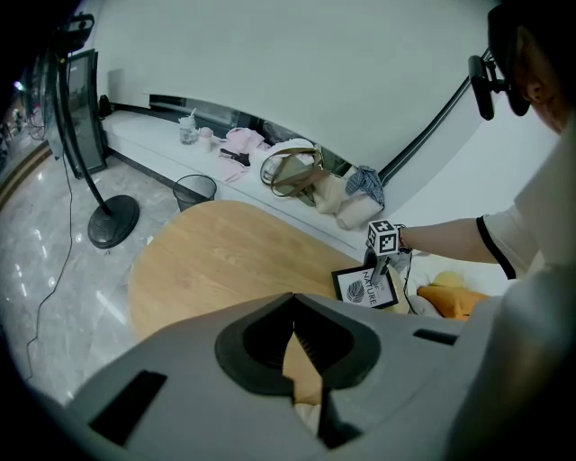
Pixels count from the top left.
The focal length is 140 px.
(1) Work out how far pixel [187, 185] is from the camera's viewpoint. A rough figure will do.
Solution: ~71 centimeters.
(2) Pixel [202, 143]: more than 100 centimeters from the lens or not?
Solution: No.
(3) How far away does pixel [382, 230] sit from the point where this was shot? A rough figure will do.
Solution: ~33 centimeters.
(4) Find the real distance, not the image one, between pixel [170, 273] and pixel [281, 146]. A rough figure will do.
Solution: ~68 centimeters.
